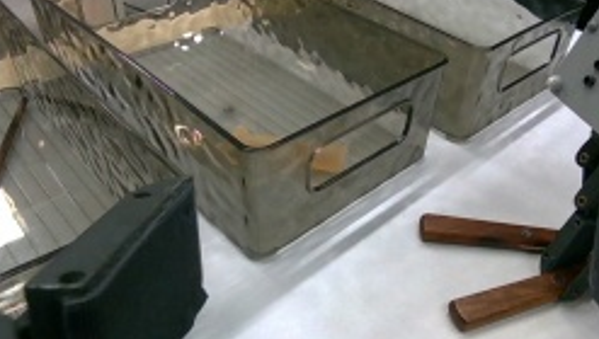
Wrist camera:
I want to know how far the point at <542, 3> is from the camera. A rough figure will do.
Answer: approximately 43 centimetres
please estimate depth for the point at <207, 163>
A rough figure will do.
Answer: approximately 28 centimetres
Depth ordering question: the point at <583, 117> in front of the point at <224, 175> relative to the camera? True or false?
Answer: true
checking depth order, the point at <318, 39> or the point at <355, 255> nearer the camera?
Answer: the point at <355, 255>
